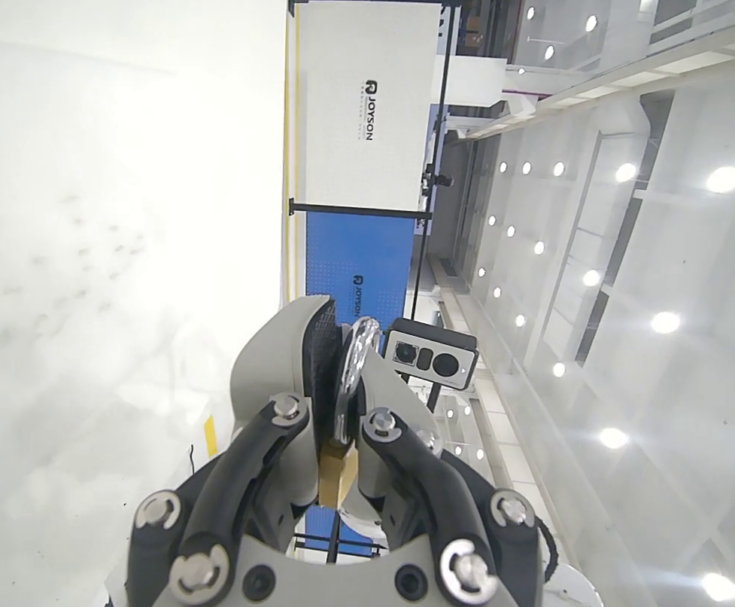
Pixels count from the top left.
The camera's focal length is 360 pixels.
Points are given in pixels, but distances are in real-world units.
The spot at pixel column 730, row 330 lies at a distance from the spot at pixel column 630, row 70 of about 519 cm.
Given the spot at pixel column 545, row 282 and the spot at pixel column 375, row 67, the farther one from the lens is the spot at pixel column 545, row 282.
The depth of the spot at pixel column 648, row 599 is 565 cm.
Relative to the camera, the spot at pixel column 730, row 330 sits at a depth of 541 cm.
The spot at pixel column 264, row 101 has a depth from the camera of 48 cm.
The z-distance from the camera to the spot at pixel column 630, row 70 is 714 cm.
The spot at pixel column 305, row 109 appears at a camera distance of 299 cm.
